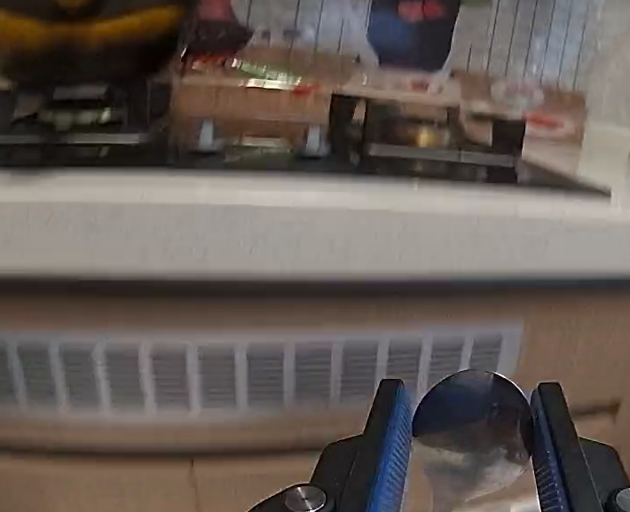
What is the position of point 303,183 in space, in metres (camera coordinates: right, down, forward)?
(-0.009, -0.051, 0.387)

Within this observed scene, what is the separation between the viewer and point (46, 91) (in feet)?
1.68

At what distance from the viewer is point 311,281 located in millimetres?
397

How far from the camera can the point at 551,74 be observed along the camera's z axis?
947 millimetres

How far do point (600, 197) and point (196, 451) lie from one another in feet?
1.45

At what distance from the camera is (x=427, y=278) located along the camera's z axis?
0.41m

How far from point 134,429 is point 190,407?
5.4 centimetres

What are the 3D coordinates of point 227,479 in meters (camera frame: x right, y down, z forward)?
(-0.085, 0.192, 0.448)

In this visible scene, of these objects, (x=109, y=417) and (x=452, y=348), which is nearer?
(x=109, y=417)

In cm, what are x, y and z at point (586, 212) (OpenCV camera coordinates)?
(21.4, -3.5, 39.4)

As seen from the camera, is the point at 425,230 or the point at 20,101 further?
the point at 20,101

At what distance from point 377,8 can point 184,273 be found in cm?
69.3

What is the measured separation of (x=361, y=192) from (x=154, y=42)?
0.31m

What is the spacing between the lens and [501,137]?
0.61 meters

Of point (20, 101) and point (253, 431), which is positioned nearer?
point (253, 431)

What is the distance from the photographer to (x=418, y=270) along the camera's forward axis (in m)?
0.38

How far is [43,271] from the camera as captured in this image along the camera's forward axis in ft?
1.11

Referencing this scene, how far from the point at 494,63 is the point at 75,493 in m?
0.93

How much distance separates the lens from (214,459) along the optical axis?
1.474 ft

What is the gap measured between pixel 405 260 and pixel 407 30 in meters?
0.65

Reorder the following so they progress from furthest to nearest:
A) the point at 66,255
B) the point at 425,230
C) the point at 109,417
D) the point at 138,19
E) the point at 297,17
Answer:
the point at 297,17 → the point at 138,19 → the point at 109,417 → the point at 425,230 → the point at 66,255

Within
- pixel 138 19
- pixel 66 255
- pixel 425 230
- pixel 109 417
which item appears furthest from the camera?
pixel 138 19

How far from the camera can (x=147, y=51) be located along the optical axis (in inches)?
20.58
